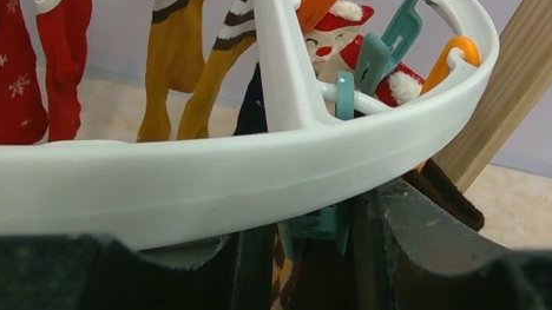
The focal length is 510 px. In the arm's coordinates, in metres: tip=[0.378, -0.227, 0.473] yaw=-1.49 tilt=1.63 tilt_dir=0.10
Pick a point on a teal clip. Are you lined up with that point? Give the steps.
Teal clip: pixel (322, 225)
Going straight down, the gripper lands at: (315, 148)
Offset right in the picture ≈ 0.000 m
Offset up in the picture ≈ -0.029 m
Picture right, in the arm's axes = (cos(yaw), sin(yaw)) = (cos(-1.49), sin(-1.49)) = (0.081, -0.997)
Picture up, in the arm's axes = (-sin(yaw), cos(yaw)) = (0.997, 0.081)
Move = offset right × picture right + offset up × picture up = 0.000 × (0.081, -0.997) + (-0.029) × (0.997, 0.081) = (-0.029, -0.002) m
Goal = tip + move = (0.378, -0.227) + (-0.029, -0.002) = (0.349, -0.229) m
Distance to move = √((-0.029)² + (-0.002)²) = 0.029 m
Lined up (within 0.02 m)? 0.029 ≥ 0.02, so no
